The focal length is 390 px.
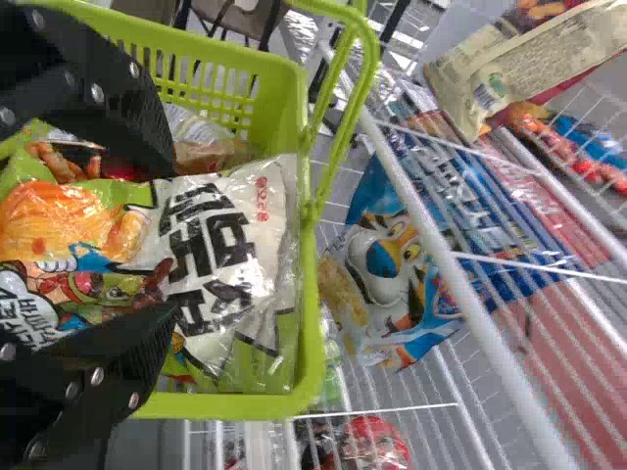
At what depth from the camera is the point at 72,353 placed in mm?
112

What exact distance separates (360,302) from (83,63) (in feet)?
1.348

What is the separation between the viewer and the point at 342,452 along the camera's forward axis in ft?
1.558

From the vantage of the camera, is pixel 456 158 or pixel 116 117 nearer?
pixel 116 117

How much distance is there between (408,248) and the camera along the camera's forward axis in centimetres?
45.3

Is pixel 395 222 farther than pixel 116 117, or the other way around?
pixel 395 222

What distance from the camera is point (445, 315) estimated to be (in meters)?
0.414

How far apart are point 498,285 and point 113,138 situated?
36.9 centimetres

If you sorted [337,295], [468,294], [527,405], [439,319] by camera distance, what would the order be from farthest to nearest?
1. [337,295]
2. [439,319]
3. [468,294]
4. [527,405]

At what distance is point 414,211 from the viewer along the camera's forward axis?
10.40 inches

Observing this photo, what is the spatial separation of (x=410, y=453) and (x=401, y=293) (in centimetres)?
23.6

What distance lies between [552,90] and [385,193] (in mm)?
214

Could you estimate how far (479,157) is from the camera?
0.459 meters

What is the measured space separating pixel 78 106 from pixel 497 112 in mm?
441

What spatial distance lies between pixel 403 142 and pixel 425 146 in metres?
0.028

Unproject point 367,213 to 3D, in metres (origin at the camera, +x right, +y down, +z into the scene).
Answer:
(0.066, -0.025, 0.510)

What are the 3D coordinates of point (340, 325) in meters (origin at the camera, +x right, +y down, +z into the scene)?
(0.030, 0.124, 0.513)

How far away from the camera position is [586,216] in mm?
403

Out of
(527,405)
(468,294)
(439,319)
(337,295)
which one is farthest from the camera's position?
(337,295)

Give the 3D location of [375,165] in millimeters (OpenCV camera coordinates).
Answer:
(77, -90, 518)

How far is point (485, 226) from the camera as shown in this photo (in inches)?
16.28

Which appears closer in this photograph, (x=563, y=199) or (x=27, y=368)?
(x=27, y=368)

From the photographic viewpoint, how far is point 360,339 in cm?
48.0
